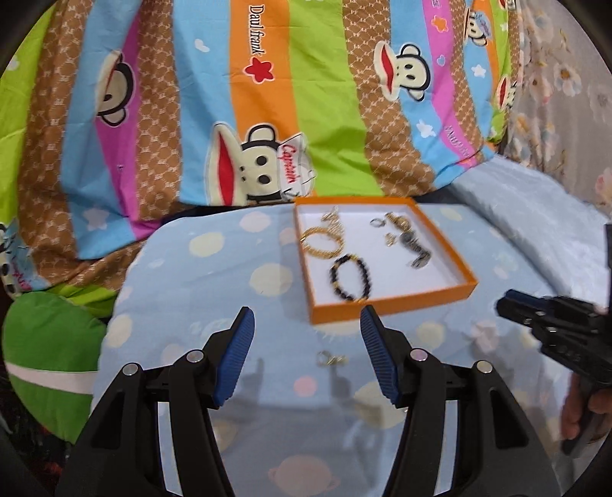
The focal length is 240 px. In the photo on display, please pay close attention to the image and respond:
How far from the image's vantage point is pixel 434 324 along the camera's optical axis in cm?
22.3

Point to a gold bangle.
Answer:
[323,242]

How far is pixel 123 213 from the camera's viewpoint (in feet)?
1.296

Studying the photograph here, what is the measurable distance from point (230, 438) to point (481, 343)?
273mm

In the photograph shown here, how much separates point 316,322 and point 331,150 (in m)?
0.375

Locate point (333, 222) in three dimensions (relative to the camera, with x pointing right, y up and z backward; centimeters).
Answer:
(4.1, 3.8, -34.7)

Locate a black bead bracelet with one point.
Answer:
(351, 277)

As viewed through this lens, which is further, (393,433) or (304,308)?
(304,308)

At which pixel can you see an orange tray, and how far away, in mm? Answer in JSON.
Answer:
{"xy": [390, 308], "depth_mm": 226}

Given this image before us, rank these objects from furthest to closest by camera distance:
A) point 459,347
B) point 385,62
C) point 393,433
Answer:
point 385,62 > point 459,347 > point 393,433

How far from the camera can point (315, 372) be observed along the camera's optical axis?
0.189m

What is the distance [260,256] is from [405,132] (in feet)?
1.520

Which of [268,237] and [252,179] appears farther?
[252,179]

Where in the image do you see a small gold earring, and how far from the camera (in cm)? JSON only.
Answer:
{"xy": [331, 358], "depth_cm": 19.9}

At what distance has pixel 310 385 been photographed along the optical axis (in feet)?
0.586

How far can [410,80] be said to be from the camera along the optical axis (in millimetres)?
480

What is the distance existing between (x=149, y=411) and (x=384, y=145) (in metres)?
0.571

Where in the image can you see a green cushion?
(50, 344)

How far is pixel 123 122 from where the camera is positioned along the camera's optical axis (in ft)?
1.154

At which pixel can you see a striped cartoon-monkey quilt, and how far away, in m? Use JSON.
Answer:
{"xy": [268, 95], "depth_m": 0.397}

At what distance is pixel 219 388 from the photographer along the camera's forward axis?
66 mm

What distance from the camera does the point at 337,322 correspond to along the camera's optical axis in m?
0.228

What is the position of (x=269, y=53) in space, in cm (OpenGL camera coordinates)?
(-7.9, 42.0, -37.2)
